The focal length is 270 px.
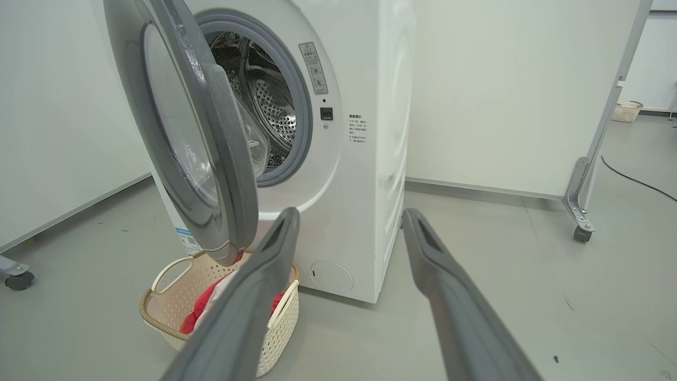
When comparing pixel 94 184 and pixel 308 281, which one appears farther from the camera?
pixel 94 184

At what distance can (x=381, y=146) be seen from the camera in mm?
444

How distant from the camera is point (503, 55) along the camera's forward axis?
0.79 metres

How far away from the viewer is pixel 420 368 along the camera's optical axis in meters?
0.47

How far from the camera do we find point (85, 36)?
0.98 m

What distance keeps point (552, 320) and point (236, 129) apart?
713 mm

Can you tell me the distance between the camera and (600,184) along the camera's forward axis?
1095 millimetres

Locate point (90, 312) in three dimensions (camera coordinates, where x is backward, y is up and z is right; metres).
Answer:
(-0.628, -0.310, -0.637)

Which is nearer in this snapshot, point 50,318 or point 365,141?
point 365,141

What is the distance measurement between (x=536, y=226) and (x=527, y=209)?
0.12 meters

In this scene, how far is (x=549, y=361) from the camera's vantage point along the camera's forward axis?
0.45 metres

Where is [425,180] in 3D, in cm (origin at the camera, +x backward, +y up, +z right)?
(-103.6, 3.9, 33.6)

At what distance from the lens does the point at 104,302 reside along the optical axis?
25.93 inches

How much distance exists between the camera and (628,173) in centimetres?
110.7

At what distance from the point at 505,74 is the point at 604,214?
61.0 cm

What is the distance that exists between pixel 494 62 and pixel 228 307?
97.7 centimetres

